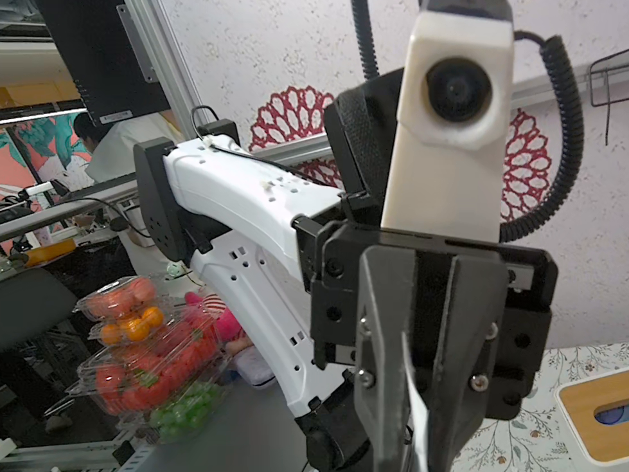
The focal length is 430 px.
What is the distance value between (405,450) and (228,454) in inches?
26.59

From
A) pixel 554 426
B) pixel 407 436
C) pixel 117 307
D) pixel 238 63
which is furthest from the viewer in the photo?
pixel 117 307

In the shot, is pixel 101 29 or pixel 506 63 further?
pixel 101 29

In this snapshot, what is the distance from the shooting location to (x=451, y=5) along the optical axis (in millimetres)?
133

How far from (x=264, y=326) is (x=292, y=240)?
6.11 inches

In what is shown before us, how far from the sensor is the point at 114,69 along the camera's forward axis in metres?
0.895

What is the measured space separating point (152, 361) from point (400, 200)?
2.302 ft

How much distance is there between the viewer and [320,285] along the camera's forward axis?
18.2 centimetres

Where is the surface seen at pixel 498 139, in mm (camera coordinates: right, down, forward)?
(66, -32, 146)

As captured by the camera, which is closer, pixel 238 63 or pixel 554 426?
pixel 554 426

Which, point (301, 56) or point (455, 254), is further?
point (301, 56)

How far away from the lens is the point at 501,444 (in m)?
0.488

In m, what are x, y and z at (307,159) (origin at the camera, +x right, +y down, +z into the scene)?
(-0.002, -0.108, 0.719)

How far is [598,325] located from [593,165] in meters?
0.259

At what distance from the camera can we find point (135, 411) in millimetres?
782

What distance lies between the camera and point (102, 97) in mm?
897

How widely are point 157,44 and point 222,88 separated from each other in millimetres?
101

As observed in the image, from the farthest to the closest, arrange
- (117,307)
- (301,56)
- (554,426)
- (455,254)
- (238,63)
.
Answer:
(117,307)
(238,63)
(301,56)
(554,426)
(455,254)

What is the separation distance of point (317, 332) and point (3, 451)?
3.297 ft

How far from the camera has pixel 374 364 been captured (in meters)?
0.143

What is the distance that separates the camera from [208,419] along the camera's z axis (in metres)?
0.820

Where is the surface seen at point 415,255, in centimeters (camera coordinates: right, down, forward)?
(3.7, 0.6, 15.1)

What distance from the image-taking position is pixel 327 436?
0.446 metres
